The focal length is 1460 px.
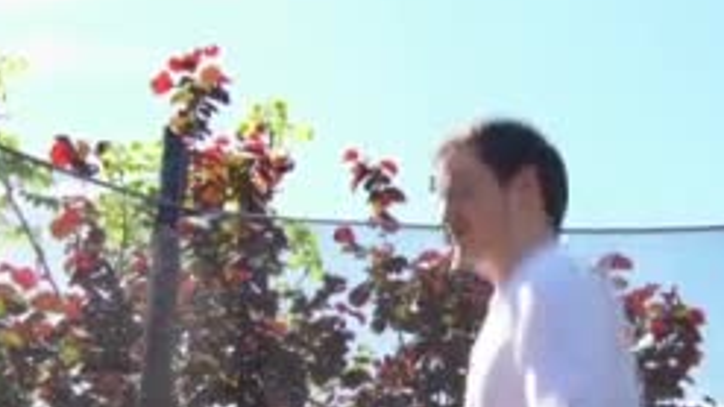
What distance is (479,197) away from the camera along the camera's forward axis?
1.29 m

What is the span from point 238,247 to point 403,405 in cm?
38

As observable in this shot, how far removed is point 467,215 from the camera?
50.8 inches

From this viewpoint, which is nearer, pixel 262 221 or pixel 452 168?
pixel 452 168

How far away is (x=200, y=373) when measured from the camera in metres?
2.31

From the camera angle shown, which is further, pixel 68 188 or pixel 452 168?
pixel 68 188

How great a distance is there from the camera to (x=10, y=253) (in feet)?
7.37

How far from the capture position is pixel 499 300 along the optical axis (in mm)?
1244

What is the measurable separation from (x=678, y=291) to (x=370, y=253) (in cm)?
53

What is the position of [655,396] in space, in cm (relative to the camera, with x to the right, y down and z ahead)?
(50, 33, 244)

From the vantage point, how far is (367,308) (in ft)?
8.03

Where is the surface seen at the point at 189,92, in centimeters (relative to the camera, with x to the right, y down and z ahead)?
(-33, -21, 286)

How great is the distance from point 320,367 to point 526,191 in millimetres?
1167

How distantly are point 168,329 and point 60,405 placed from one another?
20cm

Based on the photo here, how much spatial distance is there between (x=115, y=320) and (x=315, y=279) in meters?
0.33

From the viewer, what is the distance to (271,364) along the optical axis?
2.36m

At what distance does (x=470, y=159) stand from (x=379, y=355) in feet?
3.89

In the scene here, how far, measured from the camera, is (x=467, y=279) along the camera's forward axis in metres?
2.48

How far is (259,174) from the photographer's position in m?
2.73

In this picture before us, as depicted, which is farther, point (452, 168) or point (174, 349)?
point (174, 349)

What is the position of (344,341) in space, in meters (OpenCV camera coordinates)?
(-0.03, 0.23, 2.43)
